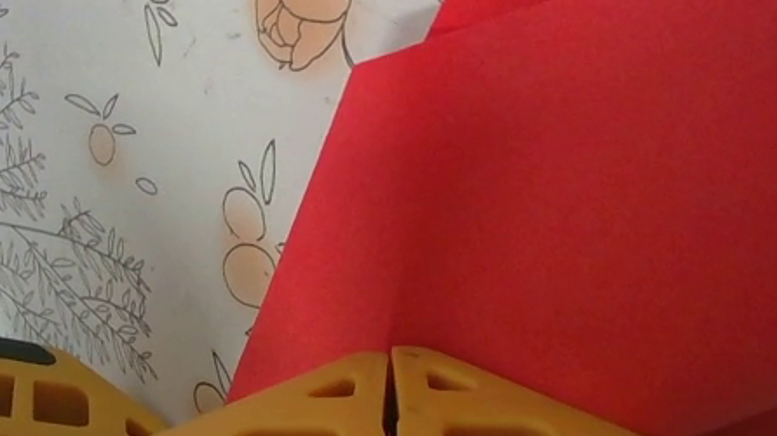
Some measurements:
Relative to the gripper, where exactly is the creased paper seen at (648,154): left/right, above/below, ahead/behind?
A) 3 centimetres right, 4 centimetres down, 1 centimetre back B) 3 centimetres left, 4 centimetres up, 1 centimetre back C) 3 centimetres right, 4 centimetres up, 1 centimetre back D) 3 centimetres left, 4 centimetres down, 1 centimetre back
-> C) 3 centimetres right, 4 centimetres up, 1 centimetre back
